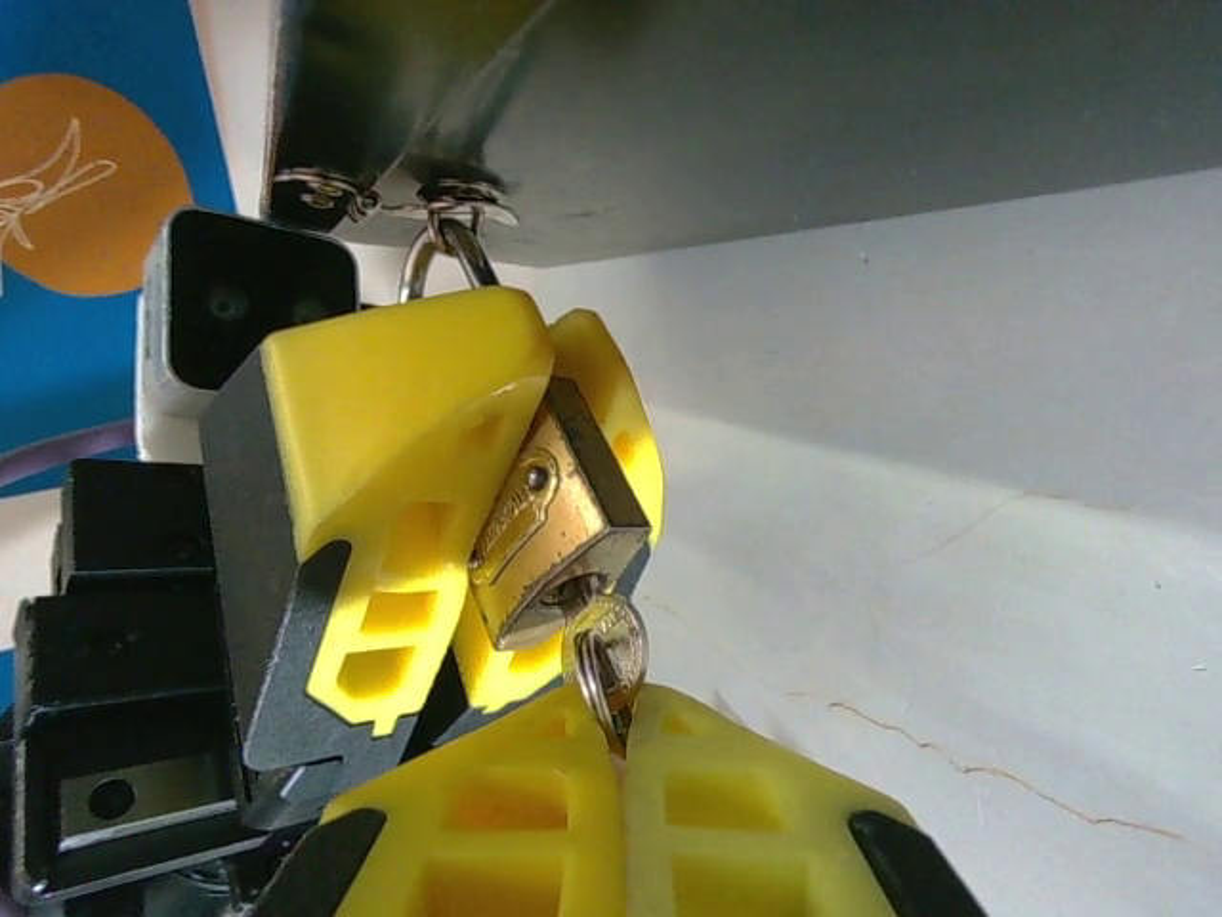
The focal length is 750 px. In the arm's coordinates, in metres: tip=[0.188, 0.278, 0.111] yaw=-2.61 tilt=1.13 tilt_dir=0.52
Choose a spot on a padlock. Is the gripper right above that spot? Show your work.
Padlock: pixel (548, 532)
Where the gripper would land: (1125, 544)
Error right in the picture ≈ -0.011 m
Error up in the picture ≈ 0.023 m
Picture right, in the arm's axes = (cos(yaw), sin(yaw)) = (cos(-2.61), sin(-2.61)) = (-0.862, -0.507)
Picture up, in the arm's axes = (-sin(yaw), cos(yaw)) = (0.507, -0.862)
Move = error right × picture right + error up × picture up = -0.011 × (-0.862, -0.507) + 0.023 × (0.507, -0.862) = (0.021, -0.014) m
Target = tip + move = (0.188, 0.278) + (0.021, -0.014) = (0.209, 0.264) m
Distance to move = √(0.021² + (-0.014)²) = 0.025 m
Lined up (within 0.02 m)? 0.025 ≥ 0.02, so no
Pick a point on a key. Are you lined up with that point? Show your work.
Key: pixel (608, 660)
Where the gripper would land: (1125, 544)
Error right in the picture ≈ 0.001 m
Error up in the picture ≈ 0.012 m, after correcting for the viewing angle (in raw pixels, the point is below the landing spot)
Picture right, in the arm's axes = (cos(yaw), sin(yaw)) = (cos(-2.61), sin(-2.61)) = (-0.862, -0.507)
Picture up, in the arm's axes = (-sin(yaw), cos(yaw)) = (0.507, -0.862)
Move = error right × picture right + error up × picture up = 0.001 × (-0.862, -0.507) + 0.012 × (0.507, -0.862) = (0.005, -0.011) m
Target = tip + move = (0.188, 0.278) + (0.005, -0.011) = (0.193, 0.267) m
Distance to move = √(0.005² + (-0.011)²) = 0.012 m
Lined up (within 0.02 m)? 0.012 < 0.02, so yes
